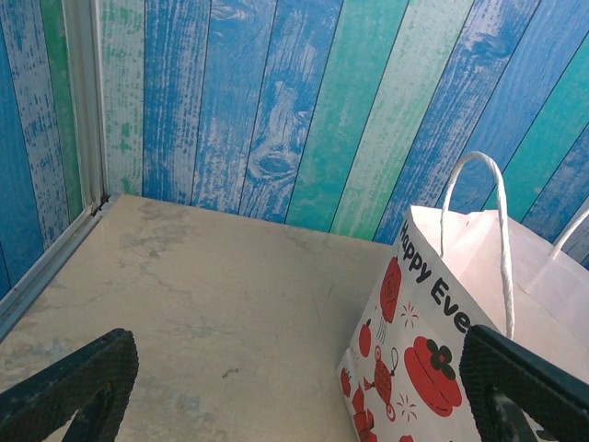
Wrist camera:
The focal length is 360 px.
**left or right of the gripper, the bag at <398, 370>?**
right

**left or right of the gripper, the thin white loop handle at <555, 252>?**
right

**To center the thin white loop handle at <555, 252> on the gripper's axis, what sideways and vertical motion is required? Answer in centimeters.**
right by 22.6 cm; down by 9.3 cm

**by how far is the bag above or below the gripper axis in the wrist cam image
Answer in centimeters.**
down by 17.7 cm

